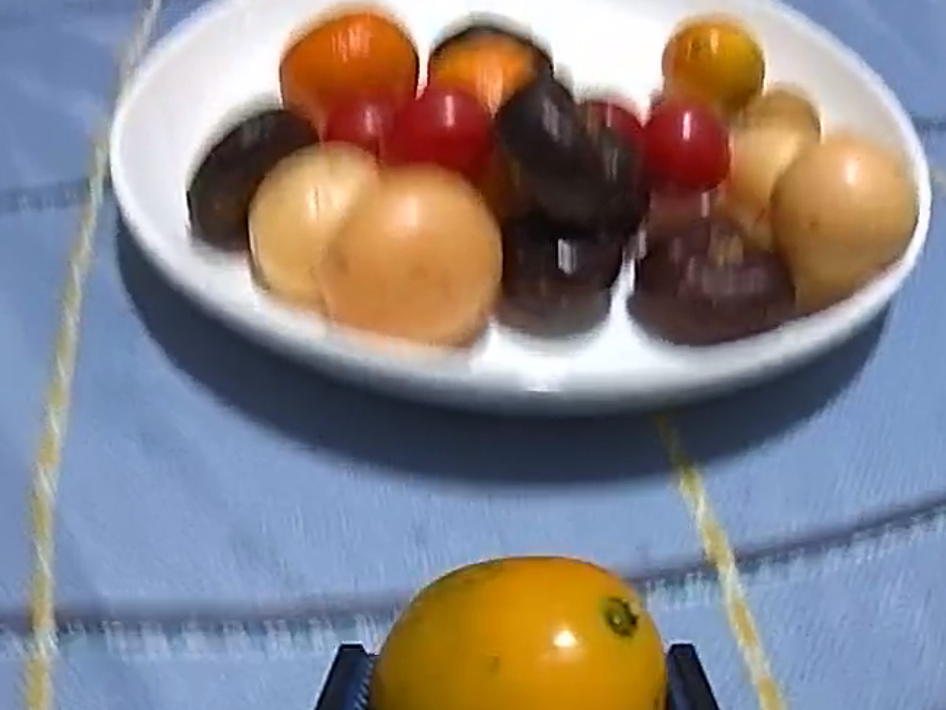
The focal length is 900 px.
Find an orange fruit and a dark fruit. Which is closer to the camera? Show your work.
Orange fruit: pixel (352, 53), depth ~ 25.9 cm
Dark fruit: pixel (700, 283), depth ~ 22.2 cm
Compare the depths: 22.2 < 25.9
Closer to the camera: dark fruit
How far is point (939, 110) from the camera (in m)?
0.347
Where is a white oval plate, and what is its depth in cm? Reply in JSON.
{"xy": [602, 8], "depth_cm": 34.0}
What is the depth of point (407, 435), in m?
0.221
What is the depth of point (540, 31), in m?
0.339
